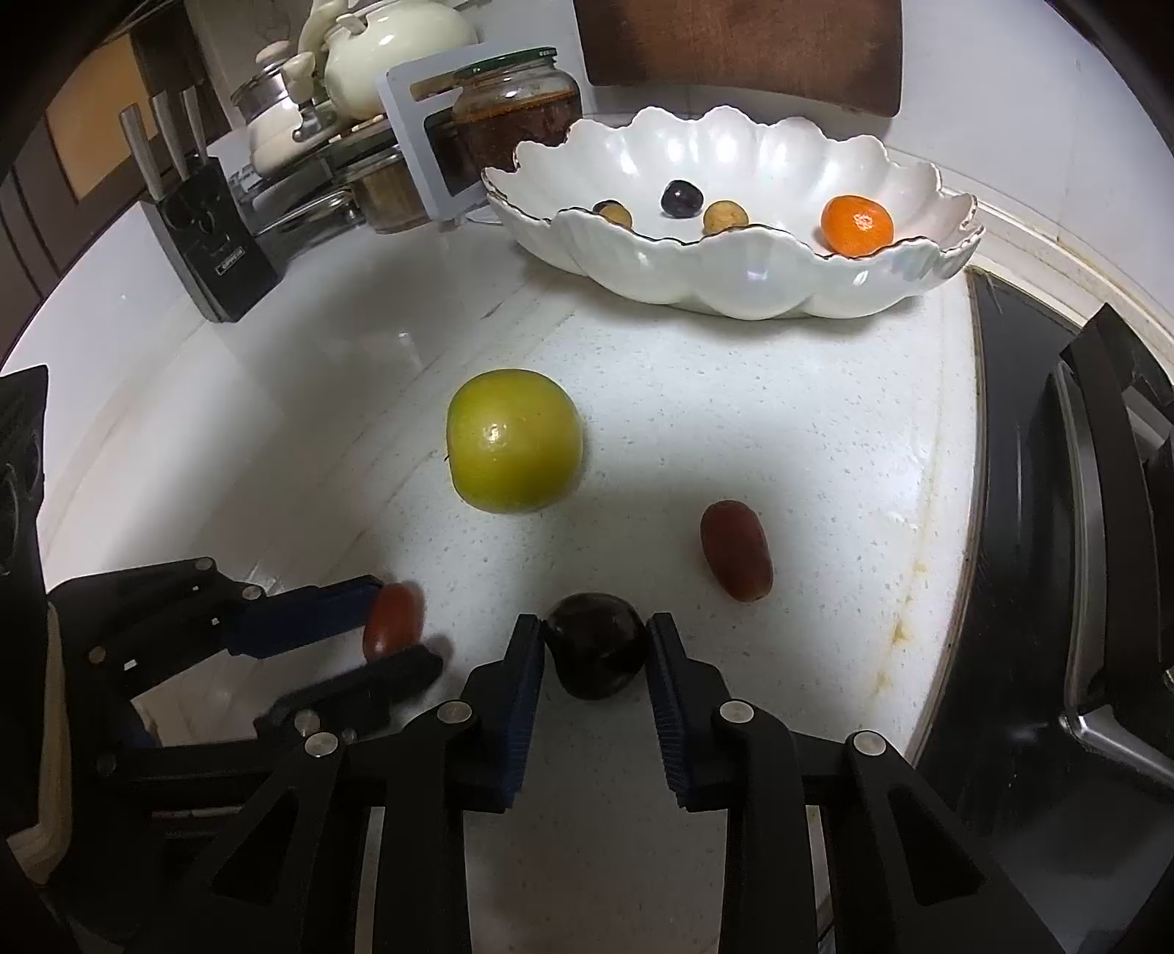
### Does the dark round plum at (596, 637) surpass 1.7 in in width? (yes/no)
no

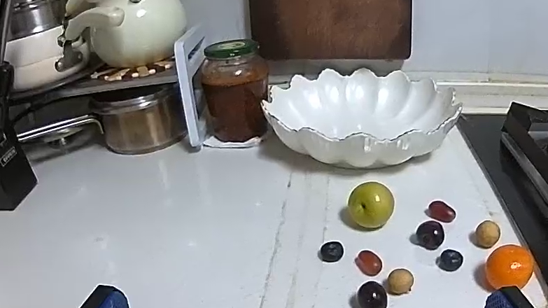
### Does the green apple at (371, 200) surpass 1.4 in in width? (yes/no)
yes

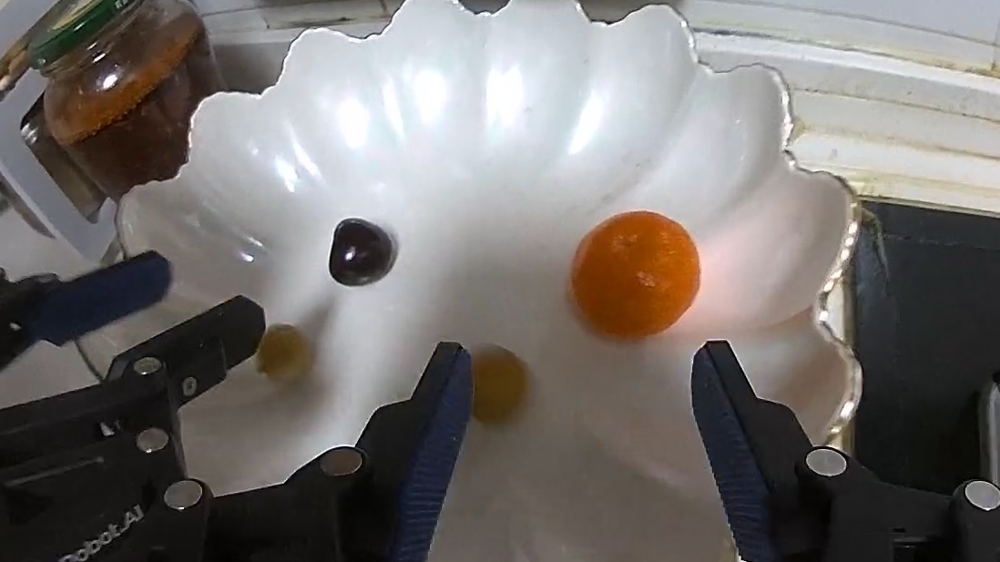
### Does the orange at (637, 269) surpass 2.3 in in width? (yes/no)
no

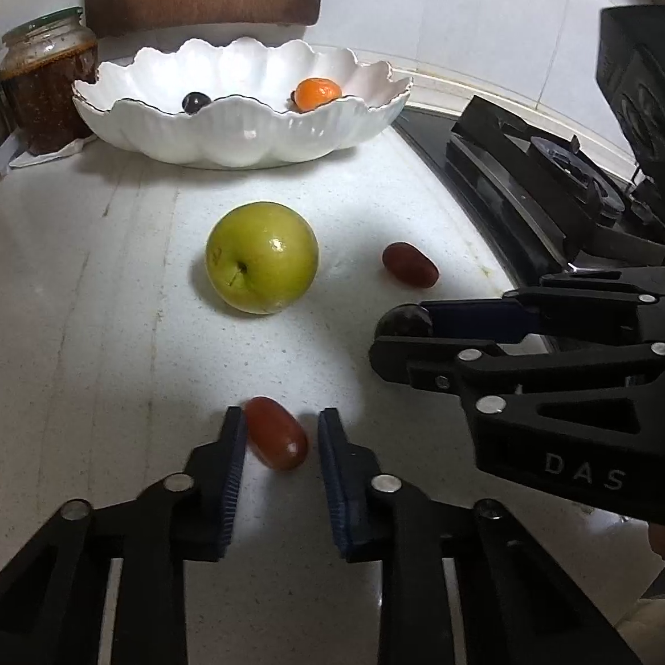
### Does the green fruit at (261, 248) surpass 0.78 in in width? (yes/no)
yes

